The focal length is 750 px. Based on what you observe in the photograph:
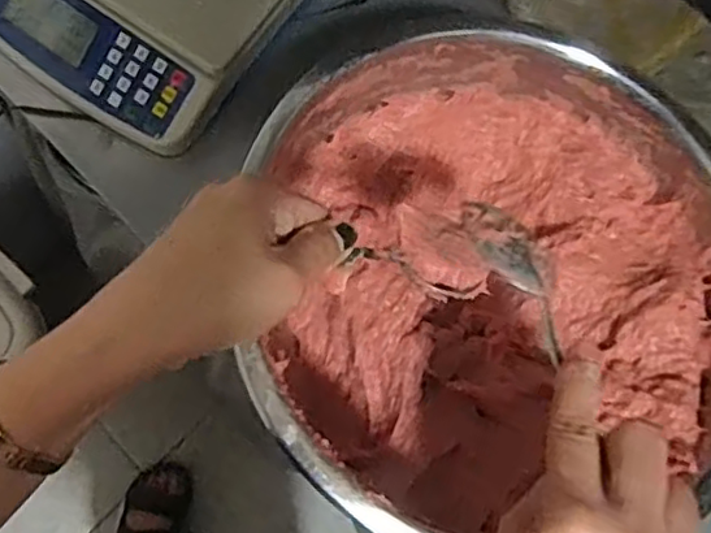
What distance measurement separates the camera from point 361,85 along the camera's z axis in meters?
0.44

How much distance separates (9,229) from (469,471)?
2.163 ft

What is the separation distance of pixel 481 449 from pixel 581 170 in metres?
0.18

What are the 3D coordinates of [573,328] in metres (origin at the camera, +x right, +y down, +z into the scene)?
(0.125, 0.032, 0.483)

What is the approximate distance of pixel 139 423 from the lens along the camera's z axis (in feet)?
3.94

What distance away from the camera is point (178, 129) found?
0.49 metres

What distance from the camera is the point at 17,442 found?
27.4 cm

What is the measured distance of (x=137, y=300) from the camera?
0.27 metres

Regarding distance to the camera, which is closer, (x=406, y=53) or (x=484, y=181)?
(x=406, y=53)

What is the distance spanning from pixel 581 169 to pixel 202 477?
0.93 meters

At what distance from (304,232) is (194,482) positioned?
1.01 metres

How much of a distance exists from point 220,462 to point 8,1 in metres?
0.90

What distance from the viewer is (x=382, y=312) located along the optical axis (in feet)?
1.54

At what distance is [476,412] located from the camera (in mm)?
442

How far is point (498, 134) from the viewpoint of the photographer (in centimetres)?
51.4

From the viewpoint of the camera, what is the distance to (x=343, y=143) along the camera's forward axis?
1.601 ft

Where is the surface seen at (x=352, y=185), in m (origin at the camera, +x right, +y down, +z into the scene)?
(-0.005, -0.054, 0.489)

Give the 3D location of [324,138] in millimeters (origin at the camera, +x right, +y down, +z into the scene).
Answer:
(-22, -84, 481)

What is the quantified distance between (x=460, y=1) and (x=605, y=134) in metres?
0.17
